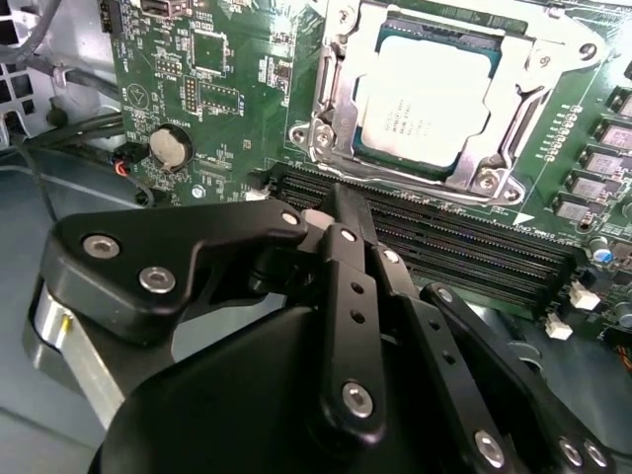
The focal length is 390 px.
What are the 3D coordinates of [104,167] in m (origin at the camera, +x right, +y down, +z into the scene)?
(-0.134, -0.042, 0.247)

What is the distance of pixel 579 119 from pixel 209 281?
0.460 ft

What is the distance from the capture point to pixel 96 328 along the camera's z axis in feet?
0.231

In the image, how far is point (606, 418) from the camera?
0.158 m

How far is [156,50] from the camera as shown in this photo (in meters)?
0.176

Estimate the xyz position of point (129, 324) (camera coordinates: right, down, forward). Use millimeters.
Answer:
(-33, 16, 69)

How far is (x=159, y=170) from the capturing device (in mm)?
215

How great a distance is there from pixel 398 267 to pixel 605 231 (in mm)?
100

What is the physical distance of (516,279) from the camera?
182mm

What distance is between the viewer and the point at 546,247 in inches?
6.62

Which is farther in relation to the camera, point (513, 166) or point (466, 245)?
point (466, 245)

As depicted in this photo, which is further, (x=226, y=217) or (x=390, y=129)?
(x=390, y=129)

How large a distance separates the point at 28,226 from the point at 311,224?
0.165 meters

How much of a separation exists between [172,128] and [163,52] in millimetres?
35

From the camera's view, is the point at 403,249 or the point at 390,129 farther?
the point at 403,249

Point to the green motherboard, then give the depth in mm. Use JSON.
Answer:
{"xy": [217, 80], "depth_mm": 175}

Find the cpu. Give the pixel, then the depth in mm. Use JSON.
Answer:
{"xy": [426, 104], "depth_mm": 146}

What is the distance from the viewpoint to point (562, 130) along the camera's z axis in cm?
14.3

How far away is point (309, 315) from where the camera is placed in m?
0.090
